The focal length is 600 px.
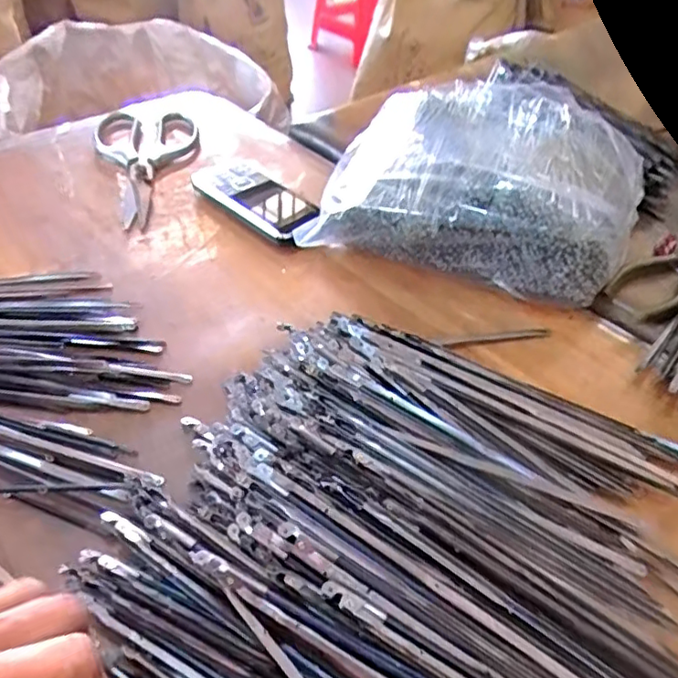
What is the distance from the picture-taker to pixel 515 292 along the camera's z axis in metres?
0.45

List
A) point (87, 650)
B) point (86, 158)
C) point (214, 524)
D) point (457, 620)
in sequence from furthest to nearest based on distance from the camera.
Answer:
point (86, 158)
point (214, 524)
point (457, 620)
point (87, 650)

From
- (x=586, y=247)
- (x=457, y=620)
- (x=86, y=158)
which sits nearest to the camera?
(x=457, y=620)

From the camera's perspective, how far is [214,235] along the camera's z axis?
487 mm

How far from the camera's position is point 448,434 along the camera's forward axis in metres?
0.31

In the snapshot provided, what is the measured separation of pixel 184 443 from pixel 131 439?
1.17 inches

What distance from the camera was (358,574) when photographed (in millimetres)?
251

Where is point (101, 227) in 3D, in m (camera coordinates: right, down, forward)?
(-0.190, -0.090, 0.481)

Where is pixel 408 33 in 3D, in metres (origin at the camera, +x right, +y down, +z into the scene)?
(0.178, -0.776, 1.526)

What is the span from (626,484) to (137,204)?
412 mm

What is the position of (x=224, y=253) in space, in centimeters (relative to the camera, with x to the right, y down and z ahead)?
(-9.0, -6.7, 47.1)

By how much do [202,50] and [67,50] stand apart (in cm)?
18.5

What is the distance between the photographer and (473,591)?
247 millimetres

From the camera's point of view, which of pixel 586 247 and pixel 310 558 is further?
pixel 586 247

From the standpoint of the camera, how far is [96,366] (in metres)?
0.36

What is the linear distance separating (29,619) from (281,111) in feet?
2.27

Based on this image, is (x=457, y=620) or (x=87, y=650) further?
(x=457, y=620)

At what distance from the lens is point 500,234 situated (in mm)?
424

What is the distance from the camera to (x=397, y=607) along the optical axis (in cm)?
24.5

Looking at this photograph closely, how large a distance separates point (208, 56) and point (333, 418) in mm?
773

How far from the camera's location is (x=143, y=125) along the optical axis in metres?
0.60

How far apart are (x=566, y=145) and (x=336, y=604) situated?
393mm

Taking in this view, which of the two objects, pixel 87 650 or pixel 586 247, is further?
pixel 586 247
